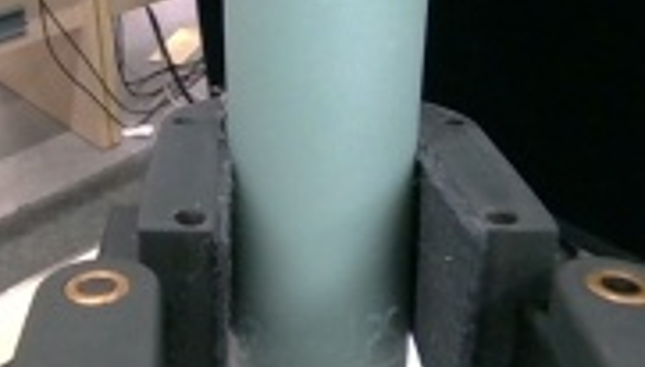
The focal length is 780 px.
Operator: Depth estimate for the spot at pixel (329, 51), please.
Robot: I'd say 85 mm.
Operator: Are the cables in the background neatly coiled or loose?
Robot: Loose
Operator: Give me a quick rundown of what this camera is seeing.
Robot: A pale green cylindrical object sits between two dark grey gripper jaws that have holes in their top faces. At the upper left there is a light wooden piece of furniture with dark cables around it. The background on the right is mostly black.
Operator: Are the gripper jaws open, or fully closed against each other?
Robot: Open, with an object between them
